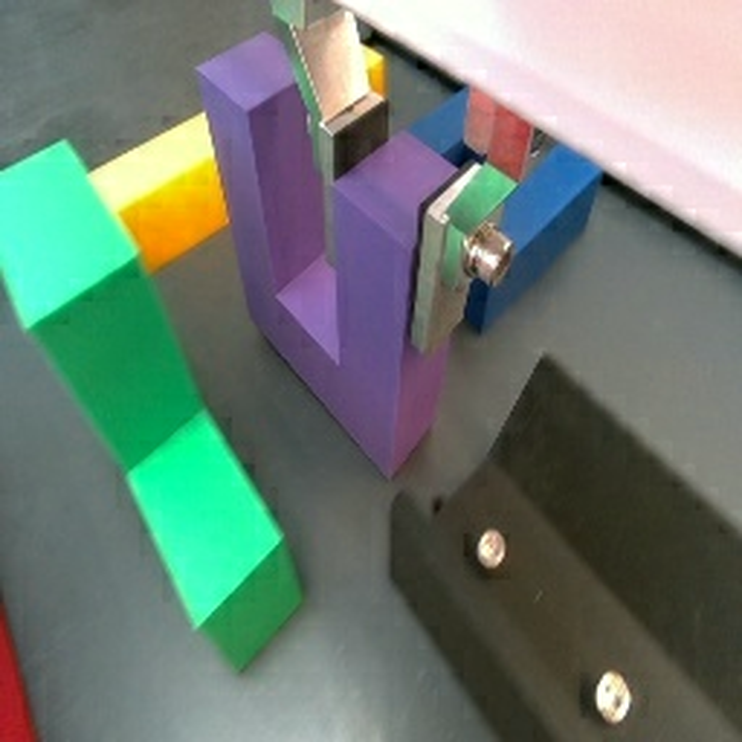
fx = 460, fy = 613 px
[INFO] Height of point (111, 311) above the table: 9.1 cm
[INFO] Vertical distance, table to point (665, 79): 14.8 cm
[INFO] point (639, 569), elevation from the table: 1.6 cm
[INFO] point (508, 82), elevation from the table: 14.2 cm
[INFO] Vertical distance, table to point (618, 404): 0.0 cm
